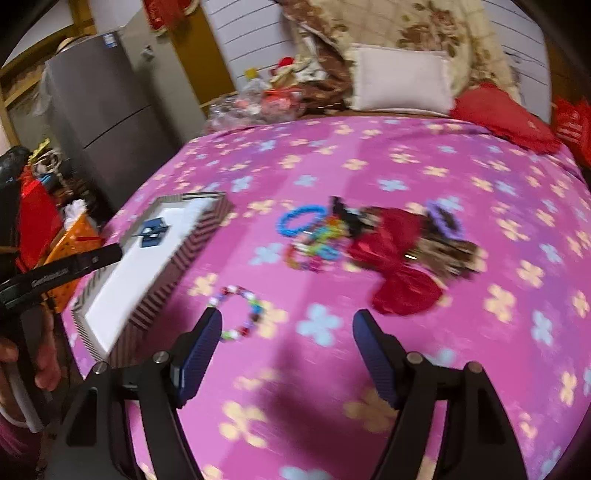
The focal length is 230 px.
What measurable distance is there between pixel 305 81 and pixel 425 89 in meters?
0.480

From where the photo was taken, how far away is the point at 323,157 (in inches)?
16.05

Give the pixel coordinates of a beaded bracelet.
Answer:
(240, 312)

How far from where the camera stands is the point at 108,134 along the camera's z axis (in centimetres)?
85.2

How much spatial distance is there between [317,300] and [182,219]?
0.248 metres

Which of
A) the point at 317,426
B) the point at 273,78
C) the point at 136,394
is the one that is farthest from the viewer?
the point at 273,78

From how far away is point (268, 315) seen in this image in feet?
0.734

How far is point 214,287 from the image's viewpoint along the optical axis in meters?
0.271

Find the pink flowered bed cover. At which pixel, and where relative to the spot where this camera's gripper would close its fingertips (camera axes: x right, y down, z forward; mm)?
(369, 155), offset (160, -221, 252)

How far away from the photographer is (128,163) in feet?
3.418

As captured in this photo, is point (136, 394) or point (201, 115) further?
point (201, 115)

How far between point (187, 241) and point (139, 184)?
121.6 cm

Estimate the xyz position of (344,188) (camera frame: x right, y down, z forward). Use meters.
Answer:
(0.091, -0.100, 0.333)

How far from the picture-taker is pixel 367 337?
0.303 feet

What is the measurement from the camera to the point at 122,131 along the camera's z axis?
0.930m

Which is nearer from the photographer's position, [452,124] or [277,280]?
[277,280]

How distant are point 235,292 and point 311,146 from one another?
383 millimetres

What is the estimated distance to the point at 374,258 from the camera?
0.207m

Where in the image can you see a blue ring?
(299, 220)

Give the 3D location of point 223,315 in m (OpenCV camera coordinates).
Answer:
(-0.069, 0.071, 0.239)
